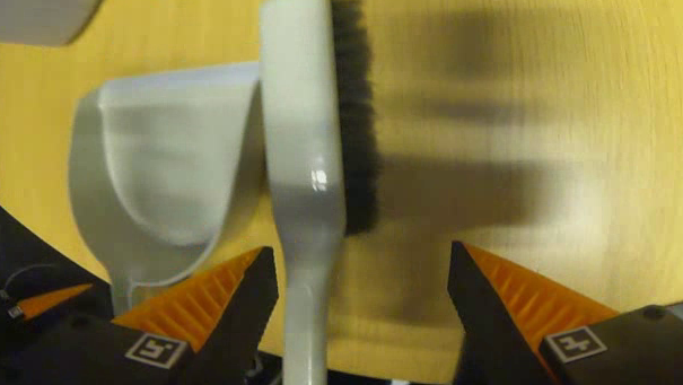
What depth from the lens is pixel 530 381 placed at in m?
0.070

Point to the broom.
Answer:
(305, 119)

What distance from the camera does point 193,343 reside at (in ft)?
0.288

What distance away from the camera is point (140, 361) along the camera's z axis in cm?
7.0

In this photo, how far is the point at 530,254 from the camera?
182mm

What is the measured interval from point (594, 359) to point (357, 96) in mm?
174

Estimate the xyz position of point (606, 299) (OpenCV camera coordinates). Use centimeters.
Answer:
(15.5, 7.9, 17.1)

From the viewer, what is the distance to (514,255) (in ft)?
0.606

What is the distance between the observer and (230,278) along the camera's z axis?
128mm

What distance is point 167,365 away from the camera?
7.2 centimetres

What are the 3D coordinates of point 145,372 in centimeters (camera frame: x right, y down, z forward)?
(-4.4, 4.9, 6.7)

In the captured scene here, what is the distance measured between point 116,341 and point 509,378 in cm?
9.8

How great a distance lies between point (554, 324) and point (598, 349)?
0.068 feet

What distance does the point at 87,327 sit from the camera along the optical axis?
7.8 centimetres

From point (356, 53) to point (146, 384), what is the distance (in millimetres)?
190
